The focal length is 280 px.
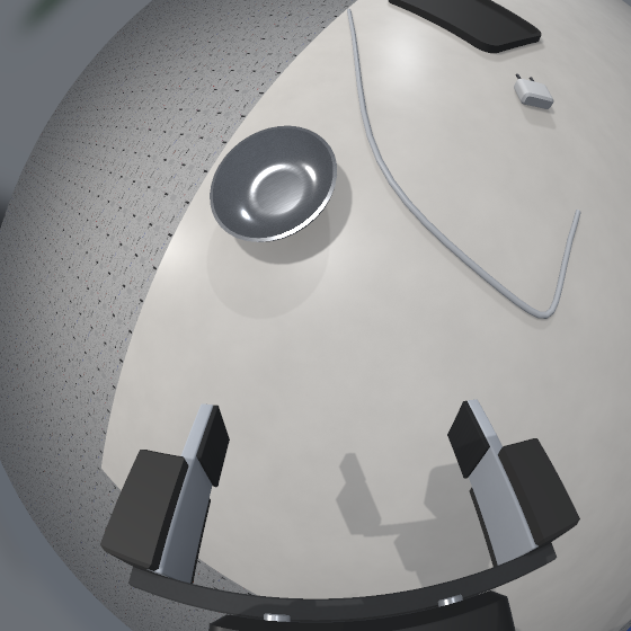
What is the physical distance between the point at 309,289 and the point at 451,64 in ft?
1.00

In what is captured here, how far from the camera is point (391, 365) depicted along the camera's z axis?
8.13 inches

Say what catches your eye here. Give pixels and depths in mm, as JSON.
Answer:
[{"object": "bowl", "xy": [273, 184], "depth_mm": 231}, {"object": "charger", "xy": [533, 92], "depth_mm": 162}]

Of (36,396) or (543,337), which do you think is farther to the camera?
(36,396)

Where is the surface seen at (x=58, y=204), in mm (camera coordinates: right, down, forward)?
(-1982, -855, 1411)

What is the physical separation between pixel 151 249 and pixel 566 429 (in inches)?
55.46

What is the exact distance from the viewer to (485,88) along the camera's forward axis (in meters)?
0.19

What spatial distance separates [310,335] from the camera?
221 millimetres

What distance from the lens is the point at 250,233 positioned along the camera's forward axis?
21.8 centimetres

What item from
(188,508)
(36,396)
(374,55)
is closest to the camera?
(188,508)

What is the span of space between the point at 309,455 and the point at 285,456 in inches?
0.84

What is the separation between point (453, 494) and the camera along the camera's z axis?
188 millimetres

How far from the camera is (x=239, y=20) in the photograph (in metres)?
1.15

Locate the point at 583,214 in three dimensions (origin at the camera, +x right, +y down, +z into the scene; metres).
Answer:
(0.254, -0.096, 0.170)

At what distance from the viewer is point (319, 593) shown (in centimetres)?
20.5

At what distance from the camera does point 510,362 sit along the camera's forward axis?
185mm

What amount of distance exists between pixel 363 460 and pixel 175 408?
18.5cm

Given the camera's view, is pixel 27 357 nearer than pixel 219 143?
No
